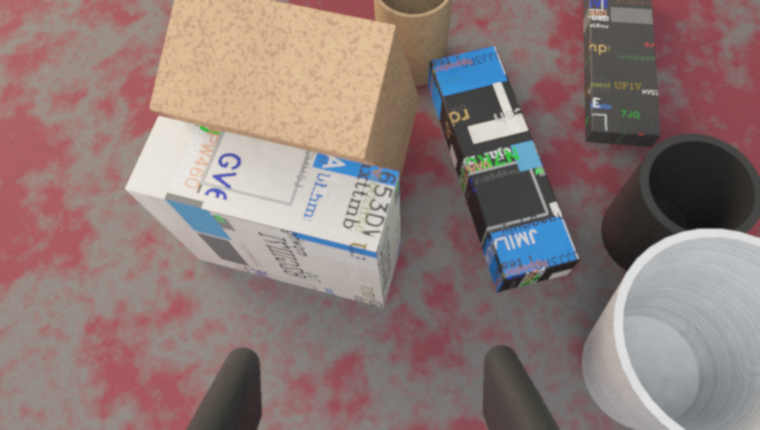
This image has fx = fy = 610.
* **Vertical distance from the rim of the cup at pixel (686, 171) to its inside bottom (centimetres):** 5.7 cm
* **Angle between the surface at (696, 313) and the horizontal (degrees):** 82 deg
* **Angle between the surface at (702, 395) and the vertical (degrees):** 8 deg
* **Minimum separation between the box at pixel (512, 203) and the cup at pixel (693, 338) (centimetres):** 2.4 cm
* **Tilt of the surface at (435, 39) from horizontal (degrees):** 90 deg
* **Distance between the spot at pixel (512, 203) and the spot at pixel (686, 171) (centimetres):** 8.3 cm
